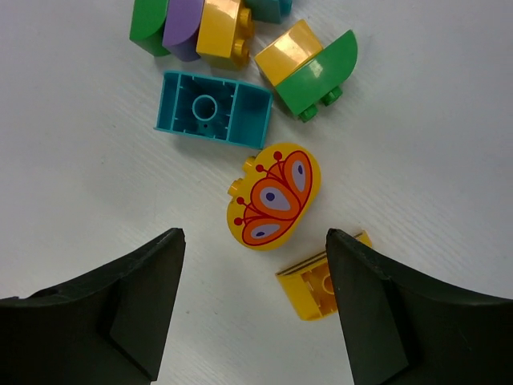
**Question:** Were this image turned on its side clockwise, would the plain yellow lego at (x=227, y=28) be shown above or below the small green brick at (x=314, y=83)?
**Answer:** above

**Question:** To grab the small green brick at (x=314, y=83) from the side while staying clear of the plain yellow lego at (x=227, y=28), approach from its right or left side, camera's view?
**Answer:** right

